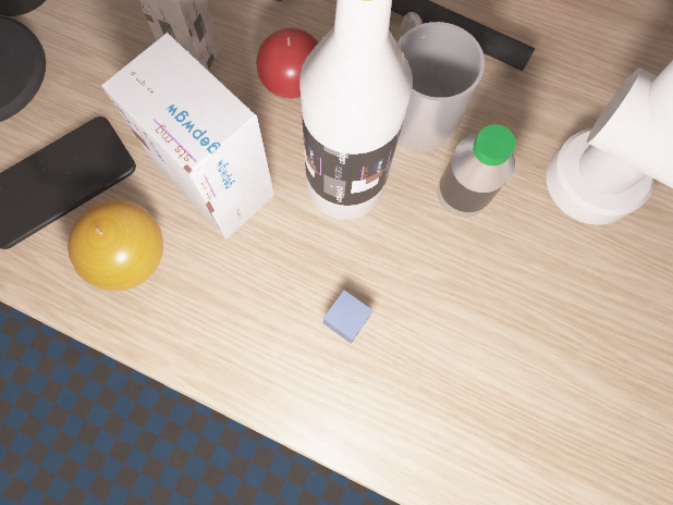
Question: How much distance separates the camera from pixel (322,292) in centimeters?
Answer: 54.0 cm.

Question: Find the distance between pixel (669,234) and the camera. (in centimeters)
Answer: 56.3 cm.

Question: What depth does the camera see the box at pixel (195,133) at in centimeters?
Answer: 40.0 cm.

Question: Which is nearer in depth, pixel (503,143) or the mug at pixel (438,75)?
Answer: Pixel (503,143).

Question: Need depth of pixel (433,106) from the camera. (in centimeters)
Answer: 49.1 cm.

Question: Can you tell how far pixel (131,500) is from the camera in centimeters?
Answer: 130.6 cm.

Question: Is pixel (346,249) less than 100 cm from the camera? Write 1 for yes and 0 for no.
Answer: 1

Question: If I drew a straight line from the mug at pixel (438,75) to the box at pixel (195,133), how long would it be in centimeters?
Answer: 27.9 cm.

